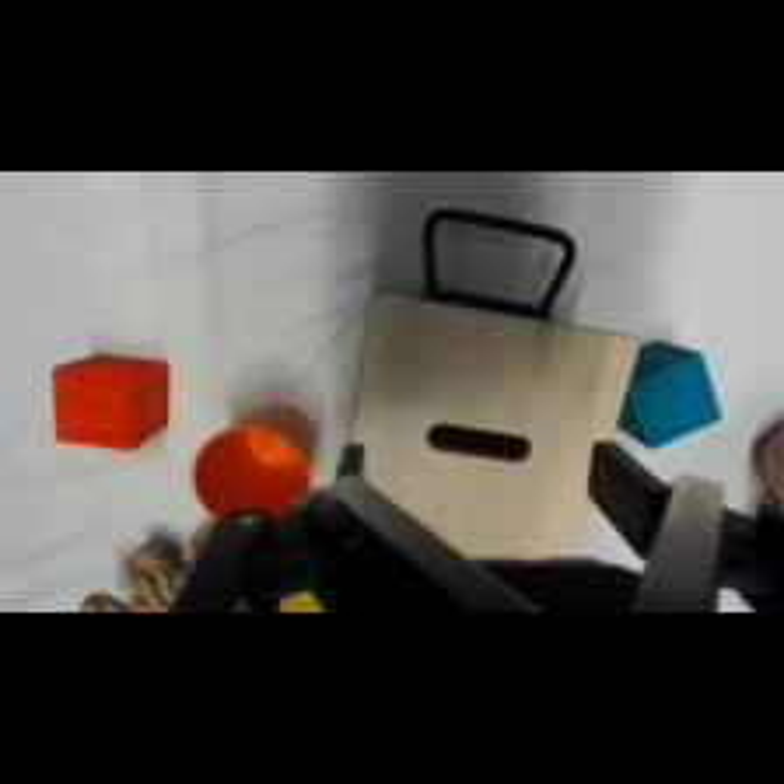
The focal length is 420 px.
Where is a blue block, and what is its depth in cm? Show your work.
Location: (670, 397)
Edges: (662, 442), (689, 352)
Size in pixels = √((689 - 662)² + (442 - 352)²) = 94 px
Real size ≈ 6.8 cm
Depth = focal length × real size / size in pixels = 420 × 6.8 / 94 = 30.4 cm
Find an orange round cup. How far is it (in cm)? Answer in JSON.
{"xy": [264, 460], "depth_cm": 35.3}
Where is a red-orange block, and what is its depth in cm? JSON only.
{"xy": [103, 400], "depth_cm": 29.8}
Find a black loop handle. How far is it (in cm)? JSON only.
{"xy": [435, 218], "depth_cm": 27.7}
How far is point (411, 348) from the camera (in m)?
0.235
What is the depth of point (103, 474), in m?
0.362
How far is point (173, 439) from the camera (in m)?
0.356
